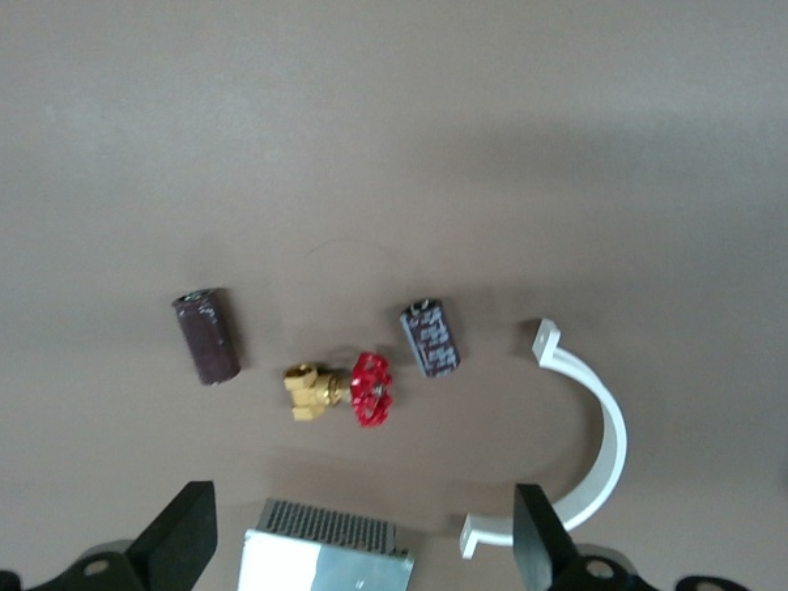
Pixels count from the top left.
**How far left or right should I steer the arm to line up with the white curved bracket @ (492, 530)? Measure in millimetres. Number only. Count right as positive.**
85

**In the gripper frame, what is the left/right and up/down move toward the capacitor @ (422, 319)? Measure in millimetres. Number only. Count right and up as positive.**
27, 47

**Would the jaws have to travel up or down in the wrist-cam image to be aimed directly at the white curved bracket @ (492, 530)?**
down

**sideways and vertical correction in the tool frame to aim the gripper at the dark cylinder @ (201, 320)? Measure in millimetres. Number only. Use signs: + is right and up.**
-120, 46

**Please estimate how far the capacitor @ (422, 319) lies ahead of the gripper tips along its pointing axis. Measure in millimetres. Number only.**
170

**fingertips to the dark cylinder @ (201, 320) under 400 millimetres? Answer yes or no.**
Yes.

